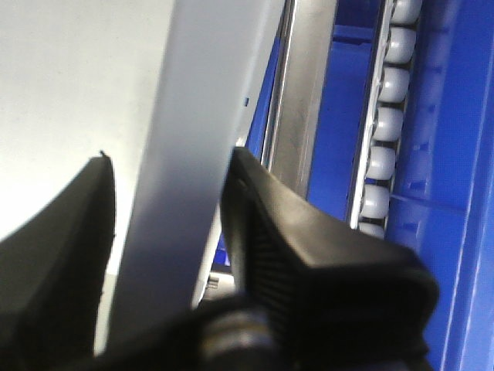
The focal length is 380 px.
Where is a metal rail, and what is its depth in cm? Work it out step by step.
Pixel: (297, 101)
Edge pixels: (273, 91), (320, 98)
Size in the image = √((320 − 273)² + (98 − 91)²) = 48 px
Physical size ≈ 3.7 cm
Depth = focal length × physical size / size in the image = 380 × 3.7 / 48 = 29.3 cm
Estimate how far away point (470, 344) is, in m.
0.20
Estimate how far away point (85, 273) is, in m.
0.08
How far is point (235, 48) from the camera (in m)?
0.08
